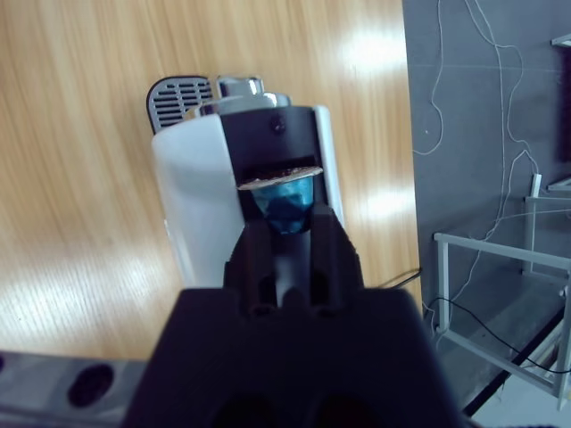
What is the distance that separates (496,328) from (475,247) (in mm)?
1472

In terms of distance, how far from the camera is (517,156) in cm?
215.0

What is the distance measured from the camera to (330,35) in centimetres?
36.7

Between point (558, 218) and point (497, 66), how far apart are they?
73.84 inches

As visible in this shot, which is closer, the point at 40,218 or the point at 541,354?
the point at 40,218

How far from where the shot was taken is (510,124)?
6.678ft

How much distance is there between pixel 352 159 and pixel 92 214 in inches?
13.69

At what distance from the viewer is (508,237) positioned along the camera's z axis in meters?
2.281

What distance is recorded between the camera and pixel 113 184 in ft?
0.905

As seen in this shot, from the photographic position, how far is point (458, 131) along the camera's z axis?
68.33 inches

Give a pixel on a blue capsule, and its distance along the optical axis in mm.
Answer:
[284,201], 118 mm

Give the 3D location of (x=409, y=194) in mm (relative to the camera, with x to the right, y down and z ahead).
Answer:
(216, -59, 490)

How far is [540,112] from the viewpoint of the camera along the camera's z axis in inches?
88.34

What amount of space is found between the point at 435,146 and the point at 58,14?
6.008 ft

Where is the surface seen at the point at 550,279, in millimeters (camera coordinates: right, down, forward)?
(2476, 510, 2492)

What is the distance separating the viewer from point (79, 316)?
27.8 centimetres

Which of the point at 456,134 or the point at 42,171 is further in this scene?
the point at 456,134

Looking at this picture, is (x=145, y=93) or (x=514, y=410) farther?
(x=514, y=410)
